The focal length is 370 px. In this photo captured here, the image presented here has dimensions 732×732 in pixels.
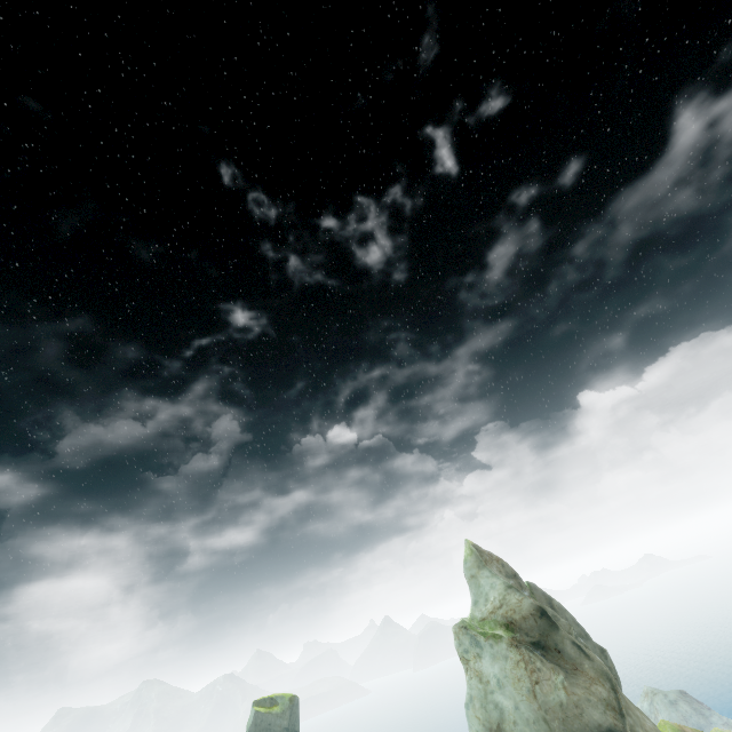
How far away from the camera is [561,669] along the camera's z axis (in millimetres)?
29969

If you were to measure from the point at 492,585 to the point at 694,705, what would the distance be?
52300 millimetres

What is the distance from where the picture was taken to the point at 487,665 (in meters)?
32.0

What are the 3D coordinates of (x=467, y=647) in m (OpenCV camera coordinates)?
(9.28, 25.85, 33.56)

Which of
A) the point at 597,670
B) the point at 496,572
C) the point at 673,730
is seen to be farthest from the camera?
the point at 673,730

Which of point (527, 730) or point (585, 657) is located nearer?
point (527, 730)

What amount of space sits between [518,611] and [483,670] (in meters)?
5.80

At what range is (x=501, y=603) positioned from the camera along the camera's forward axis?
1357 inches

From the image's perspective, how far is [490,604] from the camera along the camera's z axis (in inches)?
1379

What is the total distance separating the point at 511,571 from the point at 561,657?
29.1ft

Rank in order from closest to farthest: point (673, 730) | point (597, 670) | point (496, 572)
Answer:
1. point (597, 670)
2. point (496, 572)
3. point (673, 730)

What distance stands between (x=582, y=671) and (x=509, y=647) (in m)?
5.62

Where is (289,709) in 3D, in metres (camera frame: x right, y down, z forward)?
(-10.55, 47.69, 50.78)

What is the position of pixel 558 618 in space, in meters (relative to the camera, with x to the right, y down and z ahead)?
(19.27, 25.22, 36.59)

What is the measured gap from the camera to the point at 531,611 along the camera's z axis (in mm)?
33094

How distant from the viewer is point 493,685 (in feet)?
101

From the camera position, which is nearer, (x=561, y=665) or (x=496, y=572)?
(x=561, y=665)

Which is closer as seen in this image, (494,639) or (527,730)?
(527,730)

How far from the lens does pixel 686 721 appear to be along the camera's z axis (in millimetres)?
54406

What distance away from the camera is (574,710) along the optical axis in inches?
1095

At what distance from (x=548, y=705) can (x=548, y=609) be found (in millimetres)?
10198

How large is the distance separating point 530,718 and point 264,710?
1604 inches

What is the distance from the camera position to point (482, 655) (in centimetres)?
3259
